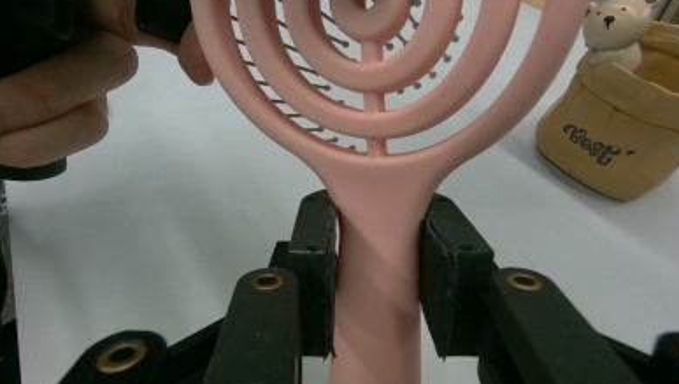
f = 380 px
| 3D dist the spot at pixel column 664, row 330 to the spot at pixel column 290, row 69 | 0.218 m |
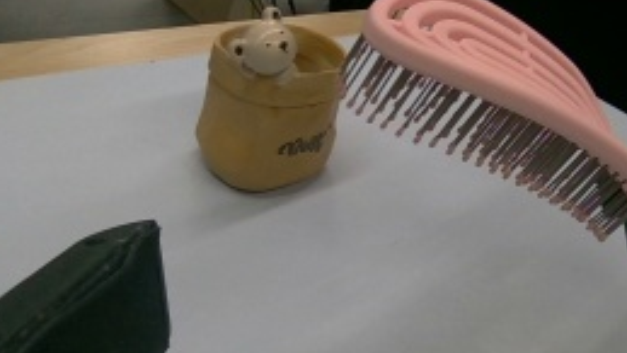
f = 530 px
| 3D dist the spot at pixel column 482, row 334 to the spot at pixel column 64, row 238 | 0.216 m |
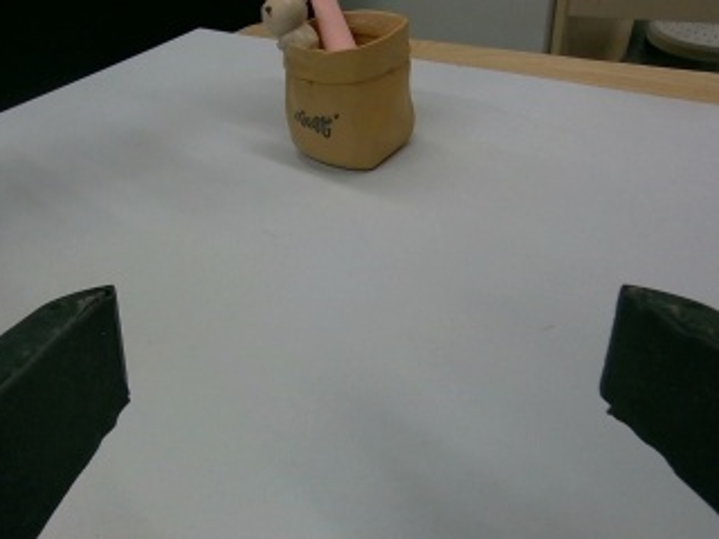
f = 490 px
| 3D dist the spot at pixel column 57, row 250 to the spot at pixel column 176, row 133 | 0.153 m |
